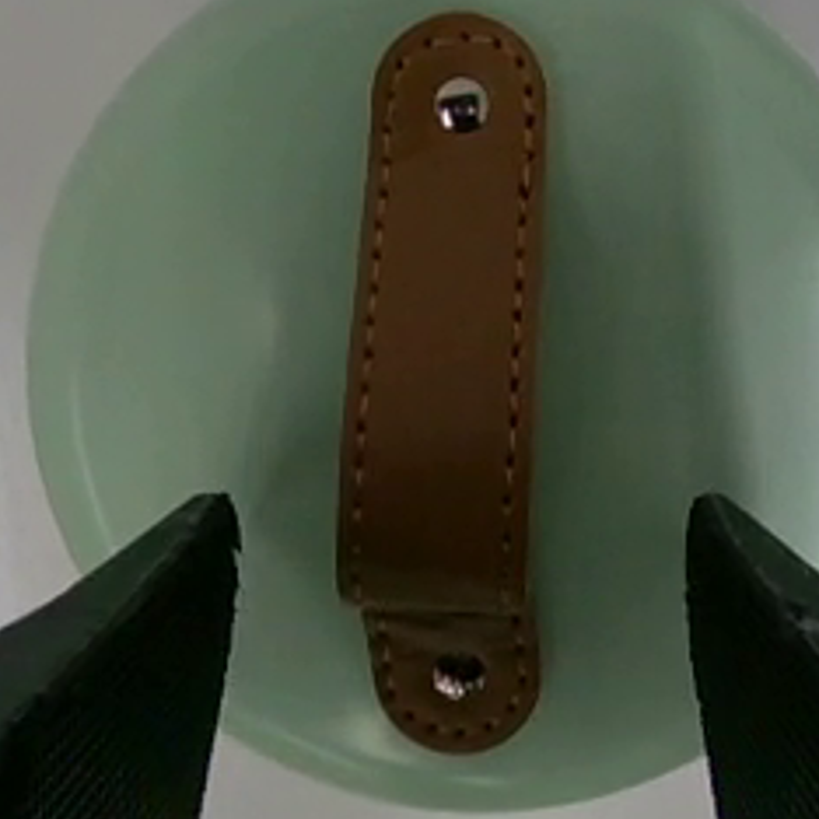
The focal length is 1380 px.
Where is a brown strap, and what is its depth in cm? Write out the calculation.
Pixel: (446, 372)
Edges: (438, 750), (443, 15)
Span in the image = √((443 - 438)² + (750 - 15)²) = 735 px
Actual span ≈ 8.1 cm
Depth = focal length · actual span / span in the image = 1380 · 8.1 / 735 = 15.2 cm
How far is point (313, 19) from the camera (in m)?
0.150
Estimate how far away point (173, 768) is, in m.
0.121
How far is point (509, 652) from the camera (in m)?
0.150
